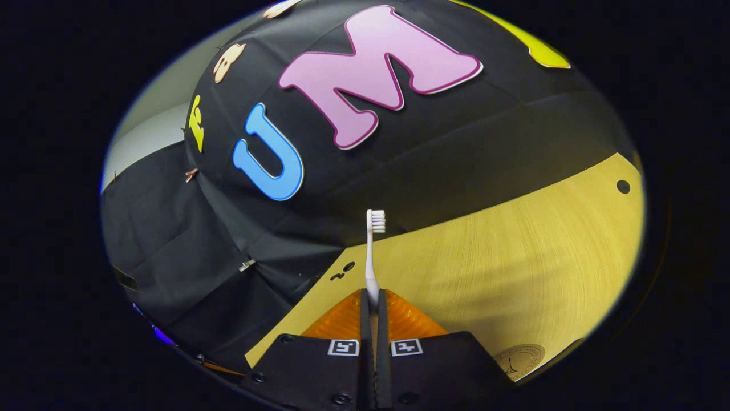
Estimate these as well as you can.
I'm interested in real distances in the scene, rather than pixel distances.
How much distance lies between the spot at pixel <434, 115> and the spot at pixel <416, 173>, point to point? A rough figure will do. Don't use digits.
Fifteen centimetres
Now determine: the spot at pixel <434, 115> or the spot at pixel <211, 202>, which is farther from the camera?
The spot at pixel <211, 202>
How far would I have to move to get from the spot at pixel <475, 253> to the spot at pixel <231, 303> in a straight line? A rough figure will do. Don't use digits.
One hundred eleven centimetres
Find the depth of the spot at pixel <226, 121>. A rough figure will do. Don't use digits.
Forty-three centimetres
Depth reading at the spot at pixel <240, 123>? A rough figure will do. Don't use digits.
Forty-two centimetres
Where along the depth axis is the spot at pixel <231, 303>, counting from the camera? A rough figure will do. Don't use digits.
Sixty-six centimetres
